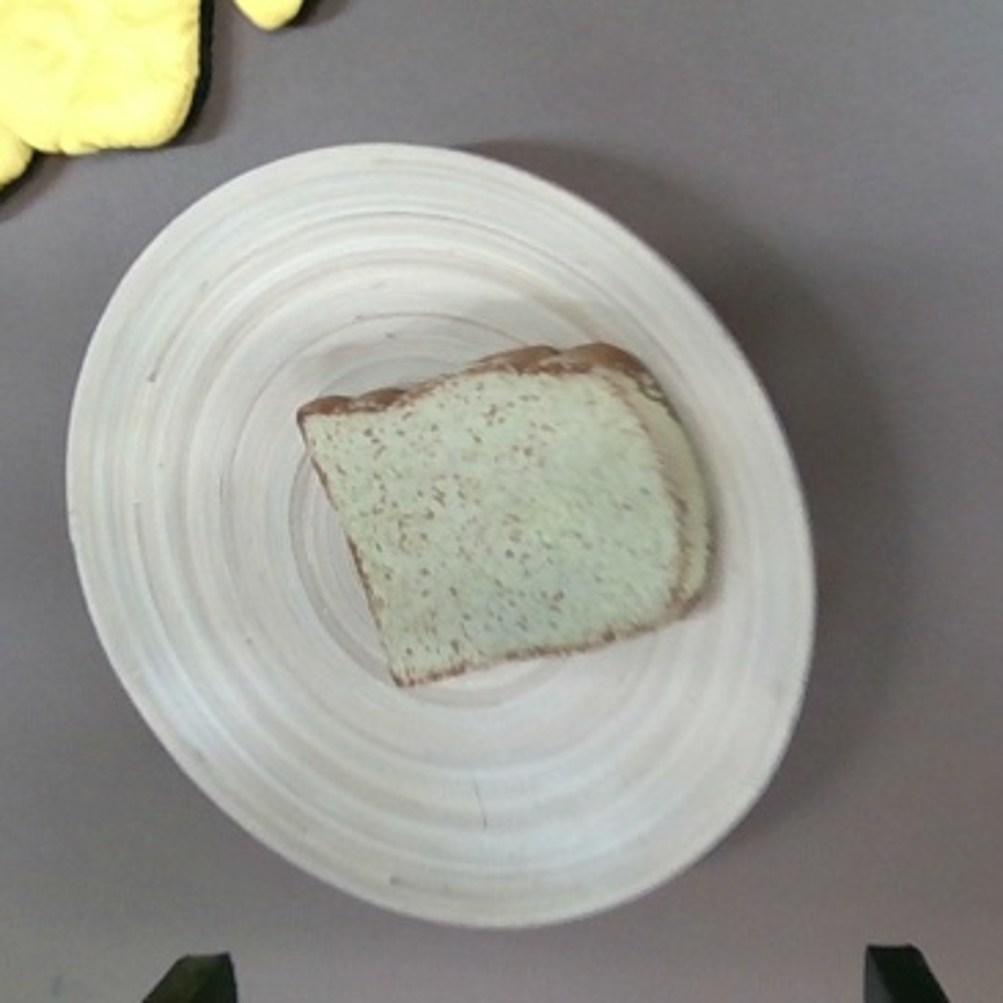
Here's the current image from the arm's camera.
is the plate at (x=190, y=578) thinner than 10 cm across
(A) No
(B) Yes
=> (A)
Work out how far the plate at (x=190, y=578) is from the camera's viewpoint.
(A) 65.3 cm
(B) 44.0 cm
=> (B)
